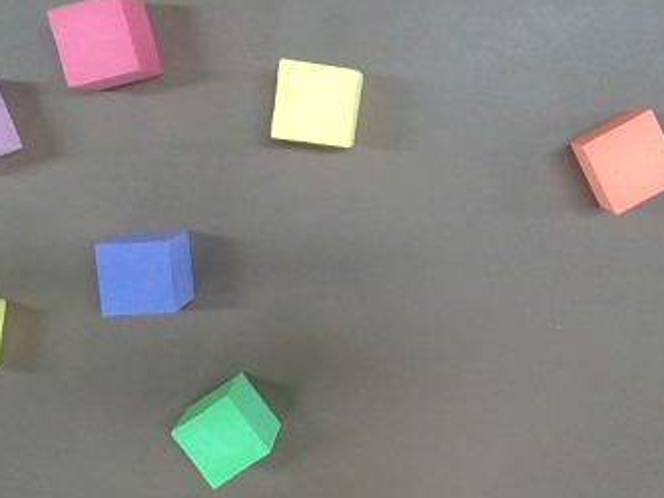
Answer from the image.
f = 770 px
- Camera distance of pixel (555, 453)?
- 682 mm
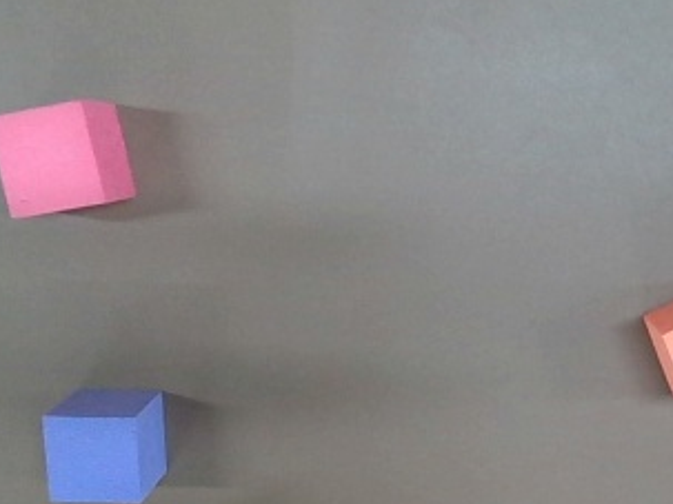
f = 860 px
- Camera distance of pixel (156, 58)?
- 579 mm
